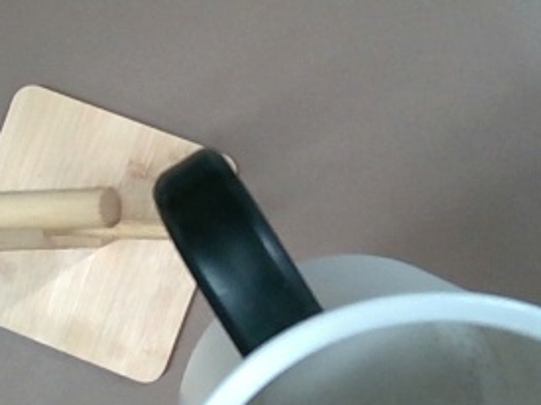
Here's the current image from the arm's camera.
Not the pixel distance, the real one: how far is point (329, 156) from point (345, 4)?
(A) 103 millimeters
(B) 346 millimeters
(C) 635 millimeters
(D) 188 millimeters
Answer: A
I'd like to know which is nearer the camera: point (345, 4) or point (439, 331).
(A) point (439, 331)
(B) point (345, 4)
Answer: A
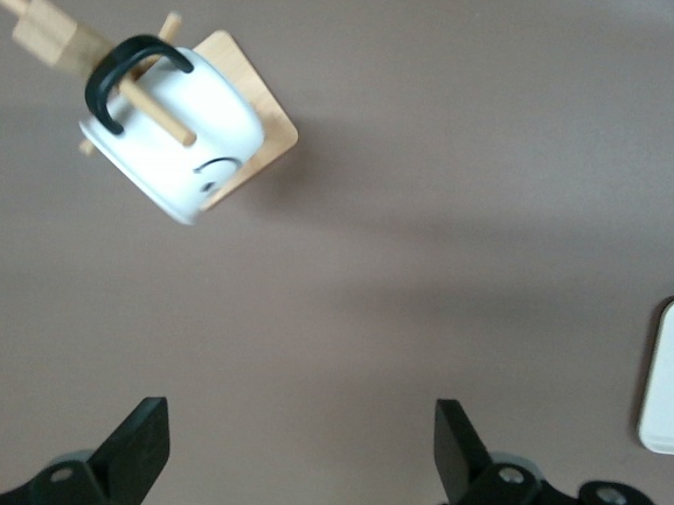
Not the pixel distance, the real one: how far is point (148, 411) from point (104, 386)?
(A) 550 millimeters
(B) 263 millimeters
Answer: A
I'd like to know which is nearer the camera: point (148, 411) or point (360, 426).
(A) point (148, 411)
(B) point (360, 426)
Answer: A
